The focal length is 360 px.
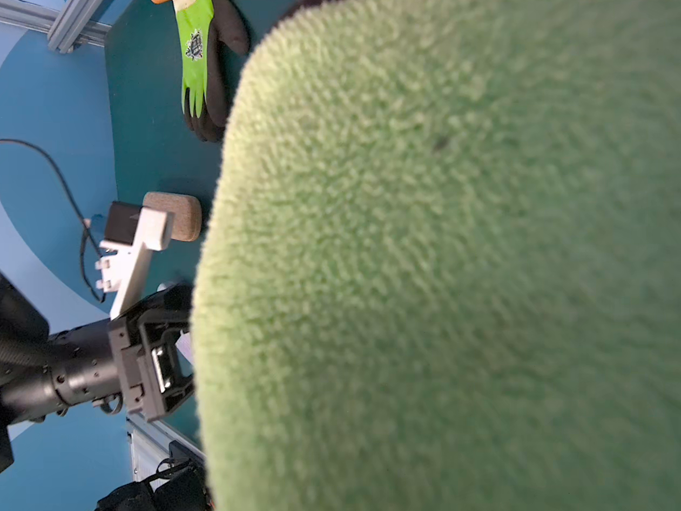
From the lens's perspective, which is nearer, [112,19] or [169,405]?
[169,405]

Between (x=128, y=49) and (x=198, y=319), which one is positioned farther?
(x=128, y=49)

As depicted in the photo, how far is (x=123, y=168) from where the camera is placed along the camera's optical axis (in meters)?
0.717

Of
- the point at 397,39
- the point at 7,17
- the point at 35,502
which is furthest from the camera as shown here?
the point at 35,502

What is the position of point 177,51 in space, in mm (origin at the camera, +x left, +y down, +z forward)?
(257, -299, 527)

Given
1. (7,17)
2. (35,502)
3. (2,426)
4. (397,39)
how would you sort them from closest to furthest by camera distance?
1. (397,39)
2. (2,426)
3. (7,17)
4. (35,502)

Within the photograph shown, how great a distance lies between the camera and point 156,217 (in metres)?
0.263

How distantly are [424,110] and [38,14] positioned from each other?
94.0cm

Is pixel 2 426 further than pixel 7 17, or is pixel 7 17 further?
pixel 7 17

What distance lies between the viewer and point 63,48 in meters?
0.682

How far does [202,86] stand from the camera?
452 millimetres

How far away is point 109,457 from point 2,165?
0.629 meters

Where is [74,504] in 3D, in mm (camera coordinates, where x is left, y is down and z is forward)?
(574, 497, 754)

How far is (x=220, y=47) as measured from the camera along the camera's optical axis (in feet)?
1.468

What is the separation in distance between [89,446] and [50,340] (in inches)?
27.68

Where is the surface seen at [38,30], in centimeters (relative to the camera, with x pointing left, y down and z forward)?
(61.9, -42.8, 65.0)

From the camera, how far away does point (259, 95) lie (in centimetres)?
5.8

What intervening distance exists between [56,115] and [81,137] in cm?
5.7

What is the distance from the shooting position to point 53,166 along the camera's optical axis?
67.8 centimetres

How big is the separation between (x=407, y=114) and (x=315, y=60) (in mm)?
17

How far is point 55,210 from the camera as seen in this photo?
2.261 ft

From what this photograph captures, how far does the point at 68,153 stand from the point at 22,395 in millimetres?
650

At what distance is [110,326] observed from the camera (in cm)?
24.6
